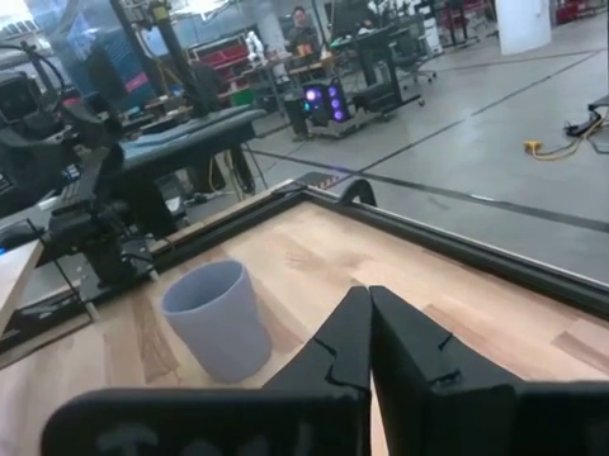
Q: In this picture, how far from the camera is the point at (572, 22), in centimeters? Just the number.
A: 530.3
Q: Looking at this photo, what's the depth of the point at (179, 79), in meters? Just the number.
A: 1.448
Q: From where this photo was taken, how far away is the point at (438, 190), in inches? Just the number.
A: 108.4
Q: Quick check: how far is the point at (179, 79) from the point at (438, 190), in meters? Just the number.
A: 1.892
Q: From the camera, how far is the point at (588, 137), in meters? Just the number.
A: 2.709
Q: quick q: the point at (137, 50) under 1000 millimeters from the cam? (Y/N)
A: Y.
